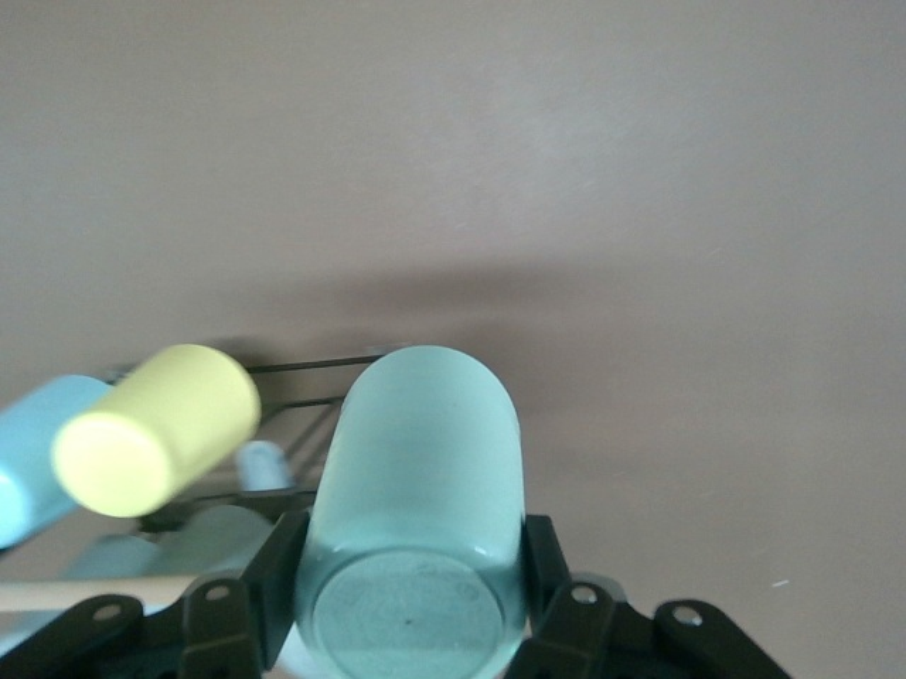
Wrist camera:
**Question:** If the camera moved only as far as the light blue handleless tapered cup seen at (x=411, y=580) is away, would it still fall short of the yellow cup seen at (x=187, y=409)?
**Answer:** yes

**Question:** Along the image's horizontal, which way should someone push the light blue handleless tapered cup seen at (x=411, y=580) to move it toward the yellow cup seen at (x=187, y=409), right or left?
**Answer:** left

**Question:** Someone named the side of the light blue handleless tapered cup seen at (x=411, y=580) that the yellow cup seen at (x=187, y=409) is on and got it wrong. Which side did they name, right or left?
**Answer:** right

**Question:** If the robot must leave behind whichever item appears nearer the top of the photo, which of the light blue handleless tapered cup seen at (x=411, y=580) or the yellow cup seen at (x=187, y=409) does it take?
**Answer:** the light blue handleless tapered cup

